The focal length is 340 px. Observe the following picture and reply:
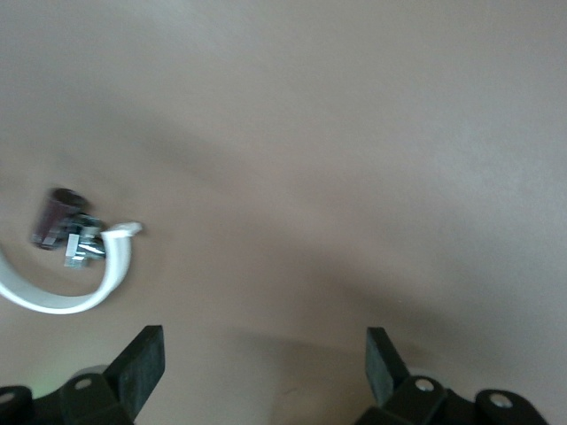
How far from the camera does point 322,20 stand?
290 millimetres

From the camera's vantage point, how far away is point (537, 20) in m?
0.281

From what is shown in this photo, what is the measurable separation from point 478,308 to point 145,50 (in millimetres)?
423

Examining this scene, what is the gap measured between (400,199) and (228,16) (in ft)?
0.752

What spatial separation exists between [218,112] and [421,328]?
1.035ft

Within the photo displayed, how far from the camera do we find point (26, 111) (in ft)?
1.082

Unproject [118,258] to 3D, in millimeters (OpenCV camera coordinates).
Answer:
(-174, 44, 353)

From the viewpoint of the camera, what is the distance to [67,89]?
321 millimetres

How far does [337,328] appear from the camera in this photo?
38.8cm

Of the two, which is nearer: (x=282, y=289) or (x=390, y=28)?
(x=390, y=28)

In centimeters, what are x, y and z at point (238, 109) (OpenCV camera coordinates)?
(-4.4, -9.9, 31.8)

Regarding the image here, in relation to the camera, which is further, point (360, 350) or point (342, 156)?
point (360, 350)

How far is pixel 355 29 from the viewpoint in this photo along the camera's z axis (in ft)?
0.955

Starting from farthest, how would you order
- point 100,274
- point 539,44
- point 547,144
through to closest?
point 100,274
point 547,144
point 539,44

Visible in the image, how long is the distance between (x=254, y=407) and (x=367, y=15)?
0.452 m

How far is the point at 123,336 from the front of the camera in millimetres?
409

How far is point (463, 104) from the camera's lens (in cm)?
30.5

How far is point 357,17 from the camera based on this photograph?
288 millimetres

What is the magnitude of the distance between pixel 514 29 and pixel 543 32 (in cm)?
2.4

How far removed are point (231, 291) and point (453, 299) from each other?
24.1 cm

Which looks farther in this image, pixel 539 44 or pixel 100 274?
pixel 100 274

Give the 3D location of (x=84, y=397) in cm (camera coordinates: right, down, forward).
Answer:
(-5.8, 5.2, 9.7)

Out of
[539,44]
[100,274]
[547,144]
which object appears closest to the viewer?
[539,44]
